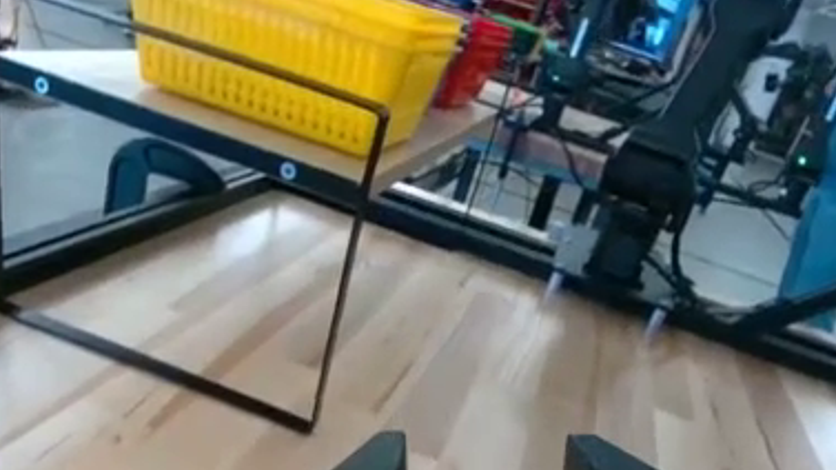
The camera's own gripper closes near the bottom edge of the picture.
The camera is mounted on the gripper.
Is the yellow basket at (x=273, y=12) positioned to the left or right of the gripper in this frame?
Left.
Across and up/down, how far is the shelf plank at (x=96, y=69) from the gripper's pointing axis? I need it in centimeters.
Left 18 centimeters, then up 6 centimeters.
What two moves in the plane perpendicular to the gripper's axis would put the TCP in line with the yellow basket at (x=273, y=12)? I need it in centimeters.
Left 8 centimeters, then up 9 centimeters.
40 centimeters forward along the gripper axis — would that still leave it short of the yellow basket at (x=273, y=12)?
No.
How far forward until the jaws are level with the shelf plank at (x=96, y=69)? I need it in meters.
0.29 meters.
